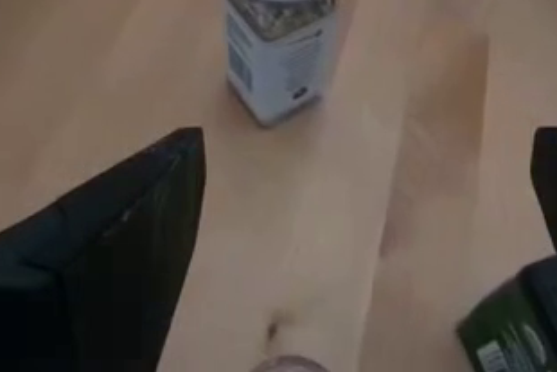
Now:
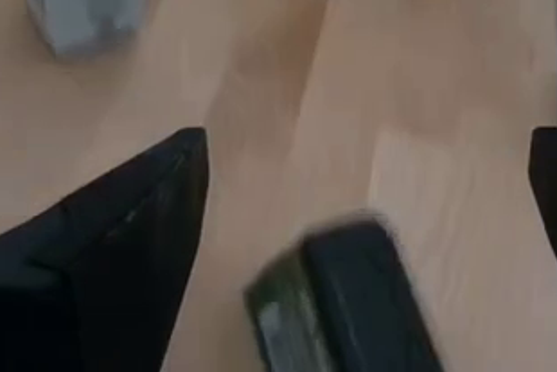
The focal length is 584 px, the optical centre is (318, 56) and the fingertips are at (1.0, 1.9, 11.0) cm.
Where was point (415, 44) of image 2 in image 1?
out of view
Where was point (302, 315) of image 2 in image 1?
[530, 347]
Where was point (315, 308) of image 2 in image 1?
[544, 337]
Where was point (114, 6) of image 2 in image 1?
[307, 78]
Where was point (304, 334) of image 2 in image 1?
[533, 364]
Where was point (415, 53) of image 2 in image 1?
out of view
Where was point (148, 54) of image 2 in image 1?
[333, 116]
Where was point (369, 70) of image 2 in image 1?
[540, 108]
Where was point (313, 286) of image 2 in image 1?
[538, 315]
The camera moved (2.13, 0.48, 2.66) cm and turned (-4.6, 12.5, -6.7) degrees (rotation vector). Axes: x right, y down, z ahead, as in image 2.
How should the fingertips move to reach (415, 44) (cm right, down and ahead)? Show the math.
Same point in image 1: out of view, so can't triangulate
Depth ≈ 35.2 cm
Right of the camera = (x − centre x) × depth / focal length = (415 − 318) × 35.2 / 584 = 5.8 cm
Down from the camera = (y − centre y) × depth / focal length = (44 − 56) × 35.2 / 584 = -0.7 cm
From the fingertips = (right, down, depth) − fingertips = (5.8, -0.7, 35.2) − (1.0, 1.9, 11.0) = (4.8, -2.6, 24.2) cm
Between the fingers? no
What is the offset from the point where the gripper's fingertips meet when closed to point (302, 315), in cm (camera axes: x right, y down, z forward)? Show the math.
Same point in image 1: (530, 347)
Lens distortion: small
Without the rotation = (530, 347) rotated by (4.6, -12.5, 6.7) degrees = (360, 293)
Disparity in x = 360 − 302 = 58 px
Pixels from centre = 360 − 318 = 42 px
Depth = (focal length × move right − pixels from centre × move ahead) / disparity = (584 × 2.13 − 42 × 2.66) / 58 = (1243.92 − 111.72) / 58 = 1132.2 / 58 = 19.5 cm
Right of the camera = (x − centre x) × depth / focal length = (302 − 318) × 19.5 / 584 = -0.5 cm
Down from the camera = (y − centre y) × depth / focal length = (315 − 56) × 19.5 / 584 = 8.6 cm
From the fingertips = (right, down, depth) − fingertips = (-0.5, 8.6, 19.5) − (1.0, 1.9, 11.0) = (-1.5, 6.7, 8.5) cm
Between the fingers? no
